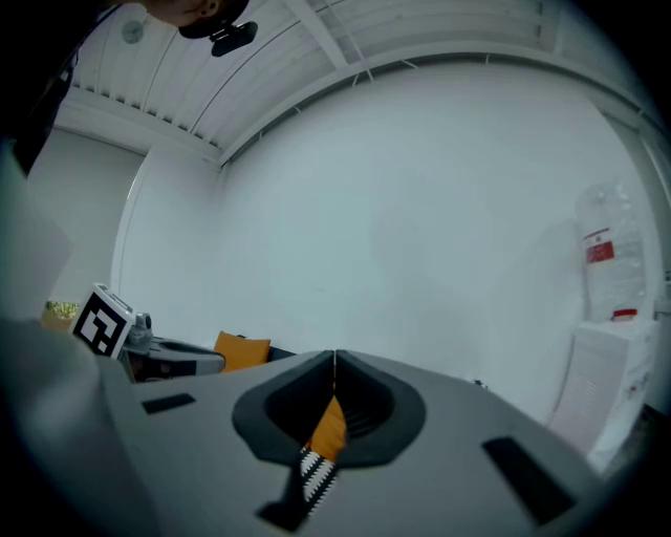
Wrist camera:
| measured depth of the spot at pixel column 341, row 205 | 77.0 centimetres |
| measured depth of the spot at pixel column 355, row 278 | 69.7 centimetres |
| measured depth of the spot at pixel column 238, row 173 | 139.2 centimetres |
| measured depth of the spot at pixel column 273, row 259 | 95.9 centimetres |
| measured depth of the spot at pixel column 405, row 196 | 62.7 centimetres |
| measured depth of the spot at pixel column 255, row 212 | 111.6 centimetres |
